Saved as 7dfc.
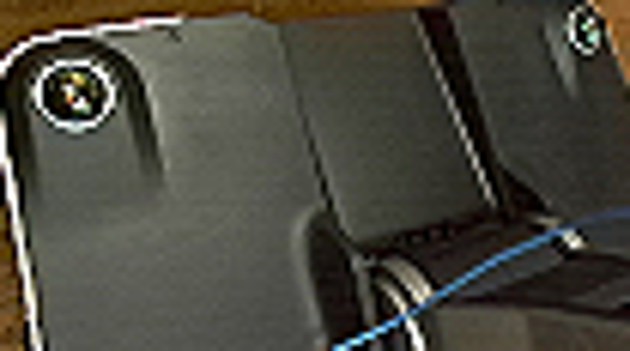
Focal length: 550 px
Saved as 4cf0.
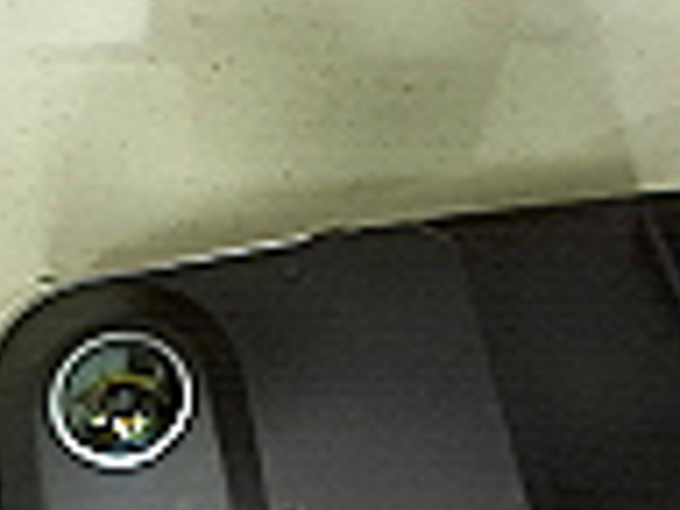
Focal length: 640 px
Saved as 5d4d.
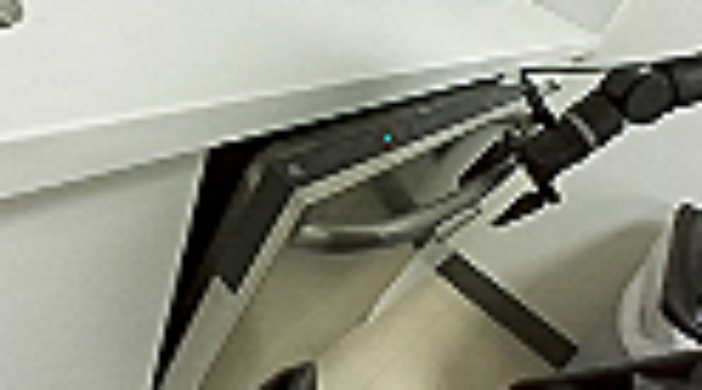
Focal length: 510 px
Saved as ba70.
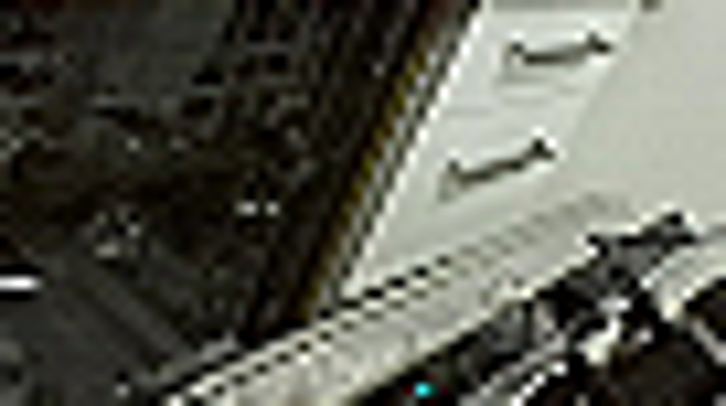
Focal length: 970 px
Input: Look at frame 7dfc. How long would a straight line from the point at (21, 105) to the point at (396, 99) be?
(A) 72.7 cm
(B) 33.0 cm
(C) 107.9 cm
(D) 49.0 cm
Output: (B) 33.0 cm
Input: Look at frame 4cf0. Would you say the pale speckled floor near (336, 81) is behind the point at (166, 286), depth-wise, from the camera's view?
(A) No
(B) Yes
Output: (B) Yes
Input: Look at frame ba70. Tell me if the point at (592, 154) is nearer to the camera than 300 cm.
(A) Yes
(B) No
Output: (A) Yes
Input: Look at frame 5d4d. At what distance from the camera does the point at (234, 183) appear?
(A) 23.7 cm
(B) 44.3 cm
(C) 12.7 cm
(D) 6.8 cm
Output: (B) 44.3 cm
